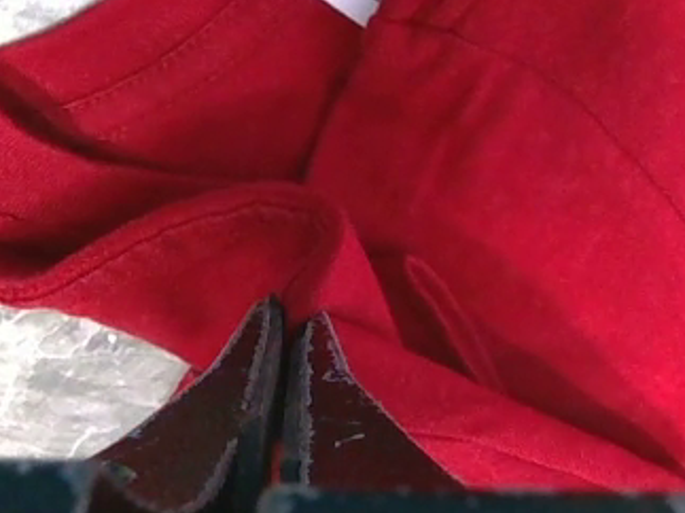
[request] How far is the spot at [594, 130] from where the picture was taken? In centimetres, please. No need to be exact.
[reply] about 19 centimetres
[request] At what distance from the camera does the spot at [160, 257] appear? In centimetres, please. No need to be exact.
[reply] about 18 centimetres
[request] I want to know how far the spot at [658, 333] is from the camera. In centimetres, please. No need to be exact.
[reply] about 24 centimetres
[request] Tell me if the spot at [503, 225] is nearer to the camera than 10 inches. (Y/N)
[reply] Y
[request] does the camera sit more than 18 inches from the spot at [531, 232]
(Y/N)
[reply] N
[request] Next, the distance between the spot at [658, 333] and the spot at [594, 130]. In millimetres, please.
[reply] about 74 millimetres
